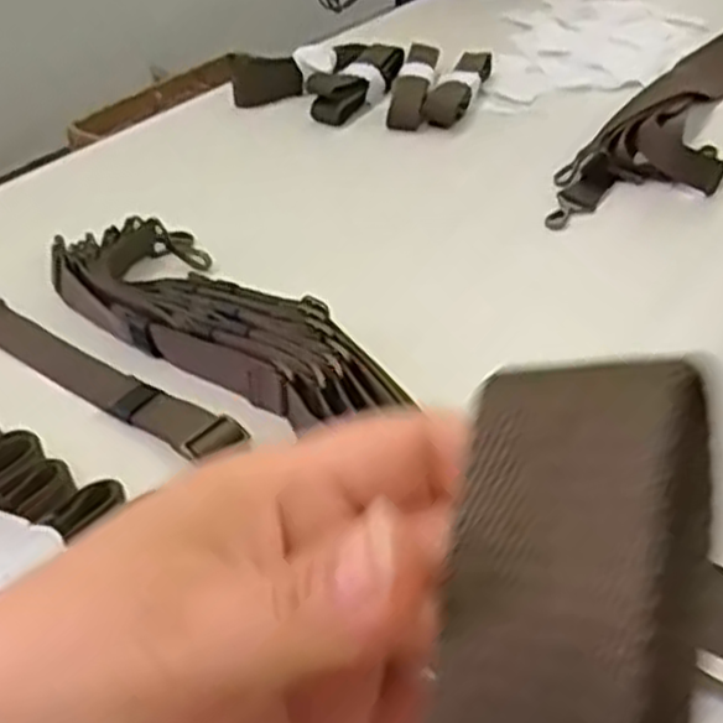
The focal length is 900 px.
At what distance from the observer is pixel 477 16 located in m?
1.34

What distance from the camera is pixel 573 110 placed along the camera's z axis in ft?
3.64

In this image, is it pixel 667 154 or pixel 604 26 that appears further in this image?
pixel 604 26

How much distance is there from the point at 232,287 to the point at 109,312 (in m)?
0.10

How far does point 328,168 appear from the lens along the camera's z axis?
1046mm

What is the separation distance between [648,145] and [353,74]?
0.35 metres

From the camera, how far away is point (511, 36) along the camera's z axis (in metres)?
1.28

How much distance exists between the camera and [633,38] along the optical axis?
1282 mm

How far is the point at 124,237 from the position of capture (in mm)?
813

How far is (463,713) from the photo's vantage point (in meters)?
0.13

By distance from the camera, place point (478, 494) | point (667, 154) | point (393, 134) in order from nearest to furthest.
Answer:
point (478, 494) < point (667, 154) < point (393, 134)

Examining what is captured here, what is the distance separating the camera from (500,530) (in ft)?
0.45

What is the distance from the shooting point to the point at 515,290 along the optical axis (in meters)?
0.78

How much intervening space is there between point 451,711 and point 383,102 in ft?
3.37

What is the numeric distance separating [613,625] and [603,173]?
87.8 centimetres

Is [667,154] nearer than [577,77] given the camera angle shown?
Yes

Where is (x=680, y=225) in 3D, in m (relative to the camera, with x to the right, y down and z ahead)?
(0.314, -0.133, 0.884)

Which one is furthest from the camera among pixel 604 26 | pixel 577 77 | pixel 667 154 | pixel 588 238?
pixel 604 26

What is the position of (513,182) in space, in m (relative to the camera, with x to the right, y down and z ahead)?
(0.157, -0.184, 0.941)

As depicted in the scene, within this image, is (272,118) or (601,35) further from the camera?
(601,35)

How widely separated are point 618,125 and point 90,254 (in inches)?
22.12

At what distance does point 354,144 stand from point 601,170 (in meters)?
0.28

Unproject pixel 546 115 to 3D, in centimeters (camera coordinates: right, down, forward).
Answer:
(22.5, -29.5, 110.5)
